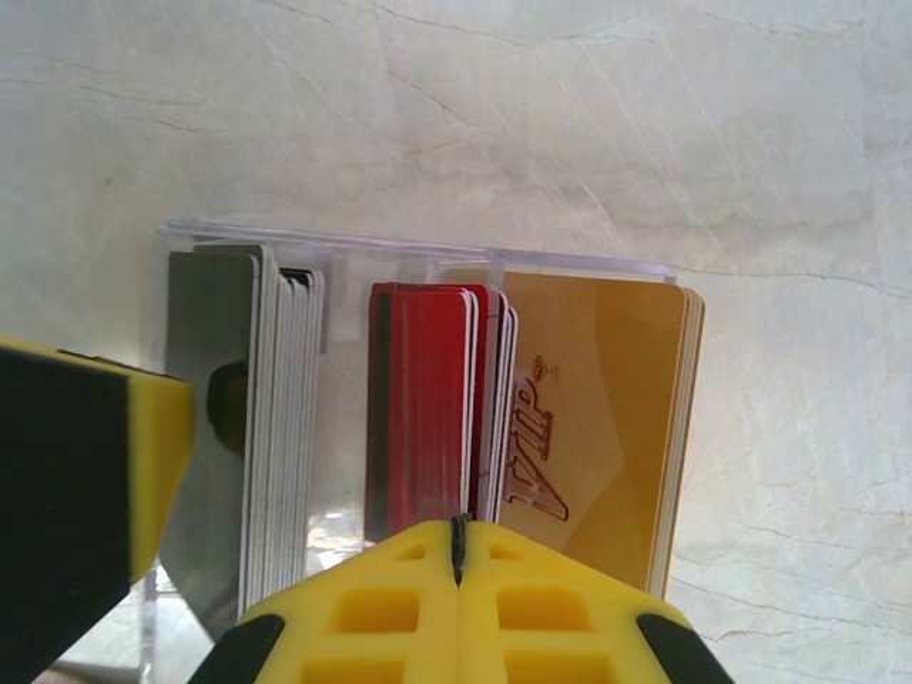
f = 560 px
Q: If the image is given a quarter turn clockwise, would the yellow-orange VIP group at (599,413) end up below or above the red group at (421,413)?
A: Below.
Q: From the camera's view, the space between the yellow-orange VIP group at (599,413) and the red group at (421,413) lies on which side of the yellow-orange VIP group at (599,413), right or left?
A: Left.
